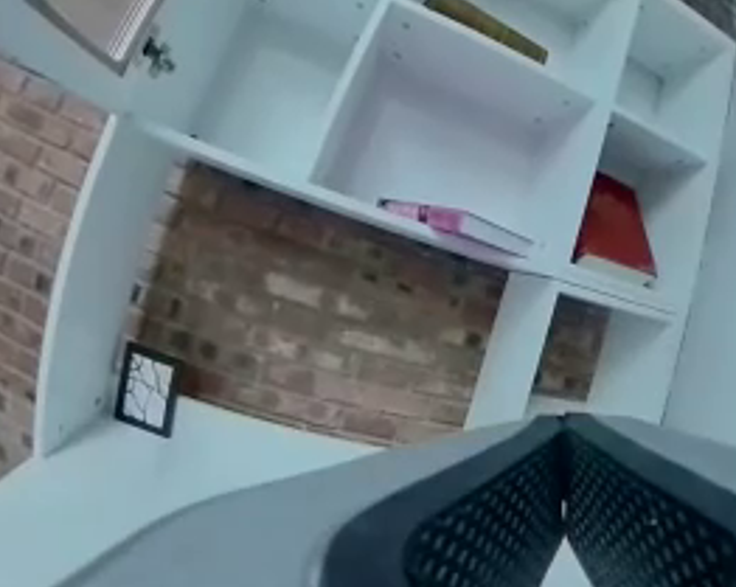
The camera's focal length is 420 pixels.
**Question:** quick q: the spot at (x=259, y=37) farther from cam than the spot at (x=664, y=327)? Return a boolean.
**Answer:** True

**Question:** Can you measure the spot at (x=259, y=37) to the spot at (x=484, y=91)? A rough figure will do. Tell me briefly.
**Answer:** About 46 centimeters.

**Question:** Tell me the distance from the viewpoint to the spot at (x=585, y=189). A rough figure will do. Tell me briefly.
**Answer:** Looks like 62 centimeters.

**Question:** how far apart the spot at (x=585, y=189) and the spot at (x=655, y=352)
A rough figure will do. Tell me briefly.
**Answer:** Straight line: 36 centimeters.

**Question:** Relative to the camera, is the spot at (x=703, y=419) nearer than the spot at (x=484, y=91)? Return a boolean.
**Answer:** False

